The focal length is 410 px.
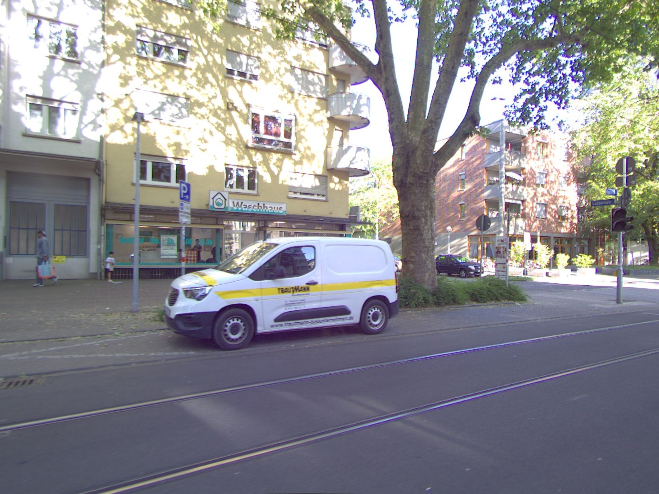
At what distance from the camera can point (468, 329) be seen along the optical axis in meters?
8.37

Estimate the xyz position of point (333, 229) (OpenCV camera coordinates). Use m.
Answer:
(0.19, -0.94, 22.55)

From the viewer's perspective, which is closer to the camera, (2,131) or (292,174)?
(2,131)

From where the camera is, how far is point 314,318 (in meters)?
7.10

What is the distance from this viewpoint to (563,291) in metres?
16.7

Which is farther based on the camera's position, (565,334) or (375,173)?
(375,173)

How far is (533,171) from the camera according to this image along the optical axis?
41783 millimetres

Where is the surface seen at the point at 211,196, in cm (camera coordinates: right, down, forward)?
(-544, -226, 1851)

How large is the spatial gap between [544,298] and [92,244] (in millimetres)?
17269

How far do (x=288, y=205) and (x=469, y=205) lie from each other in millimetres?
26199

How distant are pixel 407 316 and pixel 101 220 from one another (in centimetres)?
1370

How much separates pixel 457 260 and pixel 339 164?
13133 mm

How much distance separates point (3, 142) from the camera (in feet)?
49.6

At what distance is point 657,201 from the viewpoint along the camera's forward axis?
40215 millimetres

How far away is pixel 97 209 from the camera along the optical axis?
652 inches

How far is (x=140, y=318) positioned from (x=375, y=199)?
40345mm

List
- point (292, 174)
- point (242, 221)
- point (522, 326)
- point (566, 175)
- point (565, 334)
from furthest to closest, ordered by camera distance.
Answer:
point (566, 175) > point (242, 221) > point (292, 174) > point (522, 326) > point (565, 334)

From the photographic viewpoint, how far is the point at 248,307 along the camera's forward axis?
21.1 feet

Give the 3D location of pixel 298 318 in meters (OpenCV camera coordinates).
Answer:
(-0.53, 1.19, 6.93)

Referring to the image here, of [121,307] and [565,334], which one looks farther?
[121,307]

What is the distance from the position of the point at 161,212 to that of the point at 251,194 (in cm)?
440

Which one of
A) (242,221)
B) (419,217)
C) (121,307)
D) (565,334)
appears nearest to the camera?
(565,334)

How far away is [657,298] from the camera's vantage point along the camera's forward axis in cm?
1453
